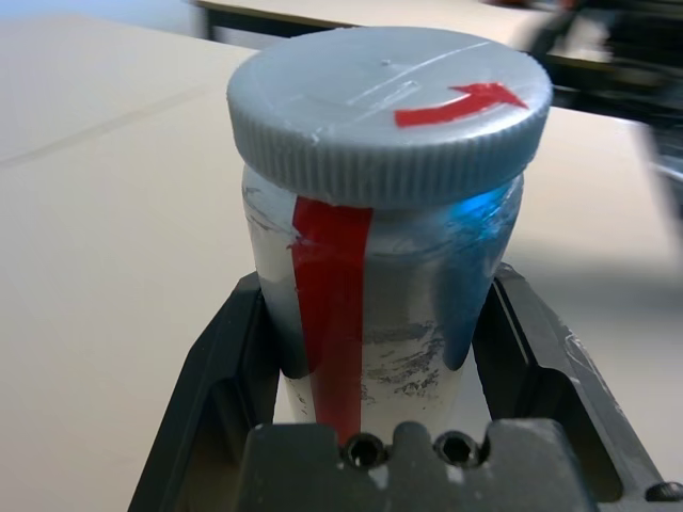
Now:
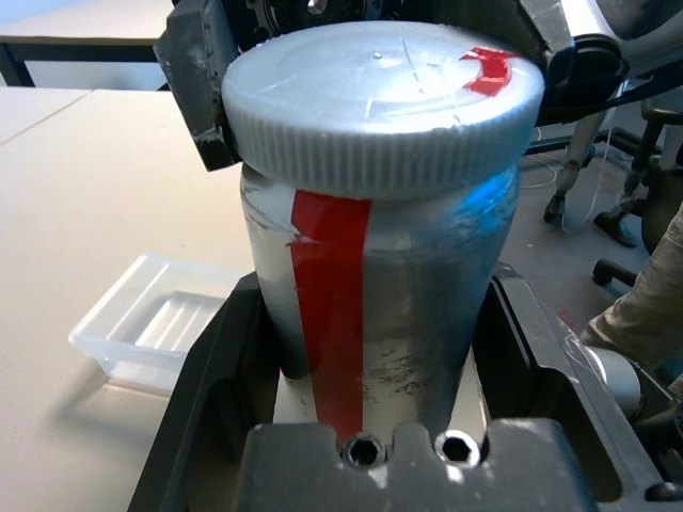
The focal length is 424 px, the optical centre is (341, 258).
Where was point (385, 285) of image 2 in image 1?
moved
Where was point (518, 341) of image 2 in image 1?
on the gripper
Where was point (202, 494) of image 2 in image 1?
on the gripper
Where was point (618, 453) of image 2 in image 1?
on the gripper
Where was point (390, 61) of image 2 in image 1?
moved
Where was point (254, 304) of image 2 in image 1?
on the gripper
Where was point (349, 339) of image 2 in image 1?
on the gripper
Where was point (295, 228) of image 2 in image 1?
moved
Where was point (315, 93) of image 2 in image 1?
moved
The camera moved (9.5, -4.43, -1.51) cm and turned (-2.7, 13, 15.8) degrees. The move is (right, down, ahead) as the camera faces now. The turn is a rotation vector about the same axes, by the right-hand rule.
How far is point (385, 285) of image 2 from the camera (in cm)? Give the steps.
In image 1: it moved, so can't triangulate
Depth by eye: about 7.6 cm
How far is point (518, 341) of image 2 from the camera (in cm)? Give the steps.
In image 1: it moves with the camera, so can't triangulate
Depth by eye: about 8.9 cm
